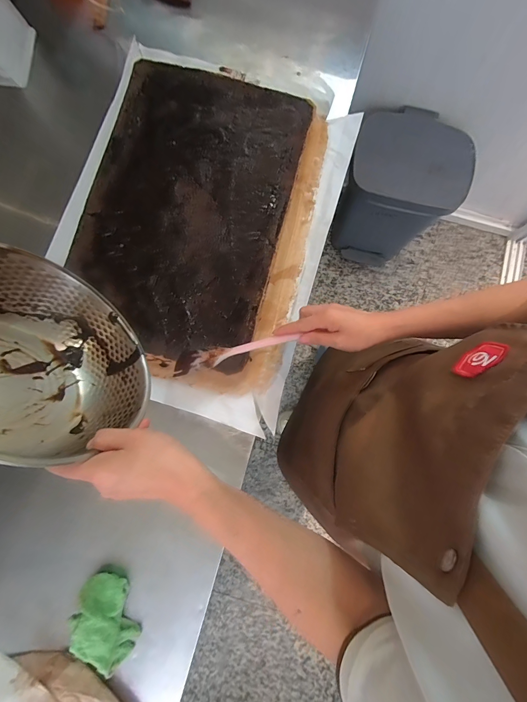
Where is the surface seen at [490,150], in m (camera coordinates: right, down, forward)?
(0.892, -0.789, 1.220)

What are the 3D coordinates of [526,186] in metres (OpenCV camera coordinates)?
(1.062, -0.663, 1.252)

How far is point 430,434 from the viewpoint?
9.81 inches

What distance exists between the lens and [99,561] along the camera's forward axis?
0.54m

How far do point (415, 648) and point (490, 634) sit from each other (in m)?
0.05

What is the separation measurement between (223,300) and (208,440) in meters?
0.26

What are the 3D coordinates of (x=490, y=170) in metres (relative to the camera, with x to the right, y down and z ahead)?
(0.934, -0.744, 1.277)

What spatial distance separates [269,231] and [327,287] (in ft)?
3.00

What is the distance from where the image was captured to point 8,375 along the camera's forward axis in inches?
14.01

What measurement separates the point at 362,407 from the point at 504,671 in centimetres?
26.1

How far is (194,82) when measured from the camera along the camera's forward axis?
0.61m

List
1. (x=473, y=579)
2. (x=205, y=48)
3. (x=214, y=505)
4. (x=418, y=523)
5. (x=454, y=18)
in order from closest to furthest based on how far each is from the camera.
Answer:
1. (x=473, y=579)
2. (x=418, y=523)
3. (x=214, y=505)
4. (x=205, y=48)
5. (x=454, y=18)

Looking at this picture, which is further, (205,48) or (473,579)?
(205,48)

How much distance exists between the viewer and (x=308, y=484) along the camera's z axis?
534 mm

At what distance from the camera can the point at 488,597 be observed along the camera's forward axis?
17.3 centimetres

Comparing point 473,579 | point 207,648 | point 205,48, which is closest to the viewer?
point 473,579

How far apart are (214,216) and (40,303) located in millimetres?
318

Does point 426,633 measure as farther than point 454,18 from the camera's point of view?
No

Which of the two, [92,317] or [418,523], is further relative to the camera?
[92,317]

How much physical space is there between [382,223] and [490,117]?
54.7cm

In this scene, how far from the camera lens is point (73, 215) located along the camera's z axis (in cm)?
58.1

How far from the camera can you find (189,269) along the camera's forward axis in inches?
21.88

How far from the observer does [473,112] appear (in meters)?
1.16
